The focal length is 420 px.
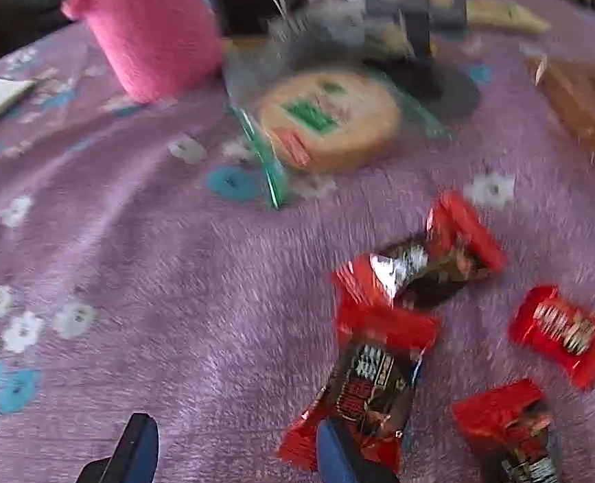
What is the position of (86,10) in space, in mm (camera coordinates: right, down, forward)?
(-121, -151, 211)

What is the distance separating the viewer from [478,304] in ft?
0.489

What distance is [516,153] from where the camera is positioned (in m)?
0.196

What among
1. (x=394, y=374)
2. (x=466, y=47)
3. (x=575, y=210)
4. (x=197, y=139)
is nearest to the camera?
(x=394, y=374)

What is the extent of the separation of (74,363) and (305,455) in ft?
0.349

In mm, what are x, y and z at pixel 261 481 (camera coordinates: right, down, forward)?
(-10, 78, 121)

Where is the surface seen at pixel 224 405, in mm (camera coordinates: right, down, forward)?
(-25, 58, 140)

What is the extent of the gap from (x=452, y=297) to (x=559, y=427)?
63 mm

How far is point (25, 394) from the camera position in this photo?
0.489 feet

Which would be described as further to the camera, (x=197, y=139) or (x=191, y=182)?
(x=197, y=139)

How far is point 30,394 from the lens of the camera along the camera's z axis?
149 mm

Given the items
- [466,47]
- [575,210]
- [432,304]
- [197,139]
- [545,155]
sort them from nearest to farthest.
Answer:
[432,304]
[575,210]
[545,155]
[197,139]
[466,47]

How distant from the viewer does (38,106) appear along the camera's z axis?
331mm

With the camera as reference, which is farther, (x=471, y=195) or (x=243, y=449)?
(x=471, y=195)

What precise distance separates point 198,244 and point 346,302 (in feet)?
0.239

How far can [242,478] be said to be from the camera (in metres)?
0.123

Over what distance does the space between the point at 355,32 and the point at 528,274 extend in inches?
6.70

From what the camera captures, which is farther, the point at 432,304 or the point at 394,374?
the point at 432,304

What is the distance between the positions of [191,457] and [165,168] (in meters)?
0.148

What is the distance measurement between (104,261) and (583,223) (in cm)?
22.5

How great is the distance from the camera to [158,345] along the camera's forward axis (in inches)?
6.18

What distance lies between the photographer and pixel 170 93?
0.872 ft

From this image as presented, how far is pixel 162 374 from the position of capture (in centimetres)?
14.9
